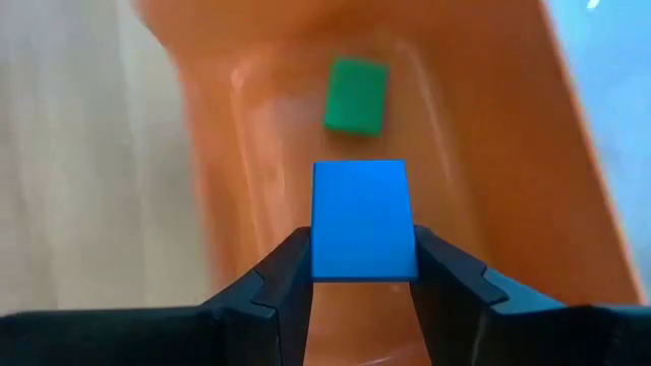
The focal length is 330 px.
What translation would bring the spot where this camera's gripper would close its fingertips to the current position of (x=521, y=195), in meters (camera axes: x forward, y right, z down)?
(0.029, 0.069, -0.014)

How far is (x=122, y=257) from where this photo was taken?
0.17m

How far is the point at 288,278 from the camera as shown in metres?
0.07

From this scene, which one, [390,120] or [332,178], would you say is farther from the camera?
[390,120]

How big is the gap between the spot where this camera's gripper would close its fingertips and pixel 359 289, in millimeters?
70

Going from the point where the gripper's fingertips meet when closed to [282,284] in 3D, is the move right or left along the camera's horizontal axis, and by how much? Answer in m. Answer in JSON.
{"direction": "left", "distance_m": 0.021}

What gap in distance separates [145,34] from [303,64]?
0.306 feet

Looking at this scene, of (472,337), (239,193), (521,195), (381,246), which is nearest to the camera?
(472,337)

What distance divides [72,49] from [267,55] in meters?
0.11

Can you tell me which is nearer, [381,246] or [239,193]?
[381,246]

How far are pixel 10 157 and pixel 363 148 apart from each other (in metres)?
0.19

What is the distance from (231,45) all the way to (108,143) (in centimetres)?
8.7

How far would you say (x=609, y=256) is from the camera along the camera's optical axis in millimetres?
106

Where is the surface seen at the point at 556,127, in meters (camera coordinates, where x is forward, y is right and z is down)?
(0.117, 0.080, -0.020)

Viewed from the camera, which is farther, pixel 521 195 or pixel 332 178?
pixel 521 195

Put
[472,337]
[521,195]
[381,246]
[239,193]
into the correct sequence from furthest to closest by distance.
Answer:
[239,193] → [521,195] → [381,246] → [472,337]

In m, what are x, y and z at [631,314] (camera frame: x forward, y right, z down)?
(0.035, 0.032, 0.014)

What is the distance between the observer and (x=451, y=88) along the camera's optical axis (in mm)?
172

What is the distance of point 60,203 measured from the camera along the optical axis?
17.3 cm

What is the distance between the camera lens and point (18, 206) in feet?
0.56

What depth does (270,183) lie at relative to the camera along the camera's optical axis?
0.17 metres

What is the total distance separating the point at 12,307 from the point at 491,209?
0.24 meters

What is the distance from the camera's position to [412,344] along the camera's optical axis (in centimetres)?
16.6

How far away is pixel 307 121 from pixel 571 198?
122mm

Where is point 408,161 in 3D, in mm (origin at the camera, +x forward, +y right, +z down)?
(179, 41, -12)

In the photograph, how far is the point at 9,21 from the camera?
183mm

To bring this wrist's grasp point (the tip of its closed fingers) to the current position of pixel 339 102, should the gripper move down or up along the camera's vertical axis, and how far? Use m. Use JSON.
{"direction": "up", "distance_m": 0.059}
